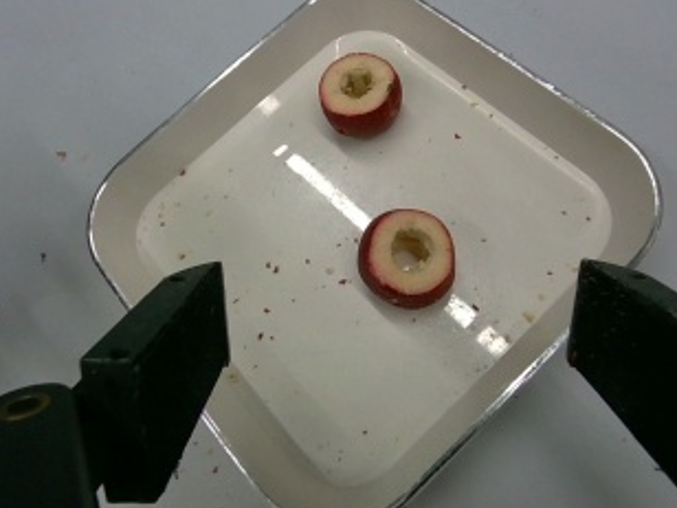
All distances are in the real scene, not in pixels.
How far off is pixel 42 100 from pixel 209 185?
0.11 m

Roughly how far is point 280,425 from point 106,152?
139 mm

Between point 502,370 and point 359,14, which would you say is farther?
point 359,14

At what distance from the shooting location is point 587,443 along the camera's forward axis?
13.5 centimetres

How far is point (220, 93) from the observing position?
0.19 metres

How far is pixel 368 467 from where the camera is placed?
143mm

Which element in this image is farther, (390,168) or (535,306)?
(390,168)

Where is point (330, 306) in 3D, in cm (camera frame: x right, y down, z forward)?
(-0.2, 1.8, 16.1)

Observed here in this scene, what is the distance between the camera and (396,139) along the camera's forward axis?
6.94 inches

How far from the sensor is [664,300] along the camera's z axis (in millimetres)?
74

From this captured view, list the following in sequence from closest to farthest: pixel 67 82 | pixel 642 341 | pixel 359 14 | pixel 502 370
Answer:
1. pixel 642 341
2. pixel 502 370
3. pixel 359 14
4. pixel 67 82

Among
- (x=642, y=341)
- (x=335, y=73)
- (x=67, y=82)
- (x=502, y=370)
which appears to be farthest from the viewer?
(x=67, y=82)

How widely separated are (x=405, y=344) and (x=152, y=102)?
0.500 ft

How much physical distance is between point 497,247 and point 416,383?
0.169 feet

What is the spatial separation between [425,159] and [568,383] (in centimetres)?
8.8

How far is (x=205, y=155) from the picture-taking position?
19.3cm

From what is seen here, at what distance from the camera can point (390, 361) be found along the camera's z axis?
0.495 feet

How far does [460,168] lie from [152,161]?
0.12m

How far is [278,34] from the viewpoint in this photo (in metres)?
0.19

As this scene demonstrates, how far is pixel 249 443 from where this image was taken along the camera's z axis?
0.474 feet

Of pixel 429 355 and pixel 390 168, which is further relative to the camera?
pixel 390 168

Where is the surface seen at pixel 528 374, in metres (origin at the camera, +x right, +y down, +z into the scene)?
(0.051, 0.032, 0.126)

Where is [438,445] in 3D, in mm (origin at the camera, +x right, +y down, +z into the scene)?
(28, 53, 131)
